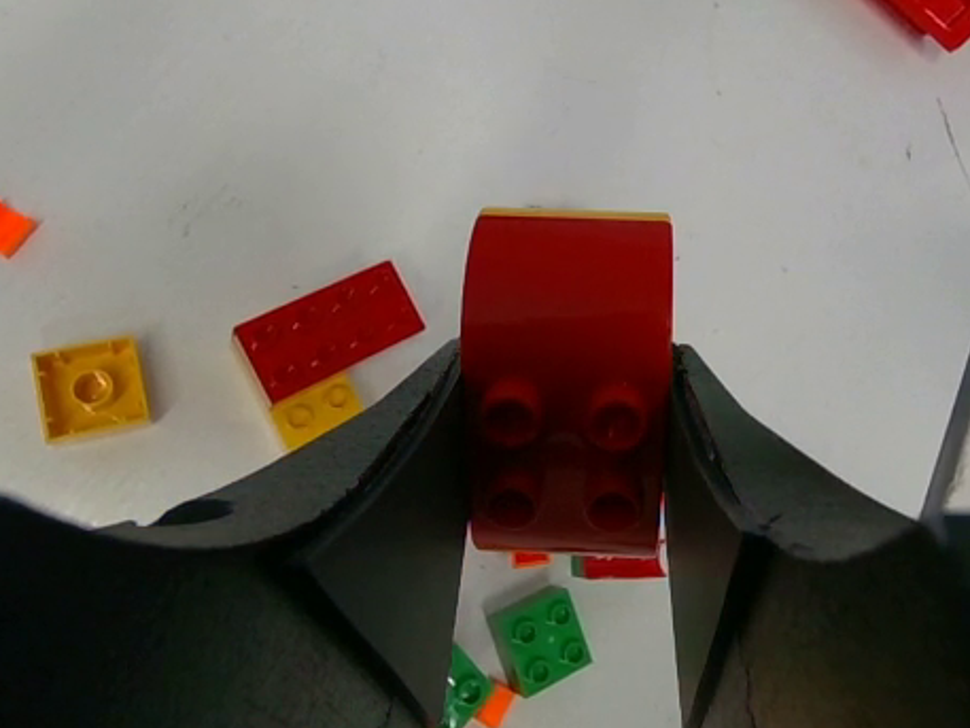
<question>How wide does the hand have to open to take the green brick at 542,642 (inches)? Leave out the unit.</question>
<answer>1.3</answer>
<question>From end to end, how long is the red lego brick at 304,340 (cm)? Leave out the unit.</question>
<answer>6.3</answer>
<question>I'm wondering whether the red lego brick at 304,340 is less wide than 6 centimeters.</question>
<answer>Yep</answer>
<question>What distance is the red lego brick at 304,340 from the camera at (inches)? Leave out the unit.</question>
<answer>12.2</answer>
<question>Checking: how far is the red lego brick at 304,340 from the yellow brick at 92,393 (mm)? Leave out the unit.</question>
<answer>74</answer>
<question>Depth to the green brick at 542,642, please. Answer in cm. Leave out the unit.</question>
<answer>33.2</answer>
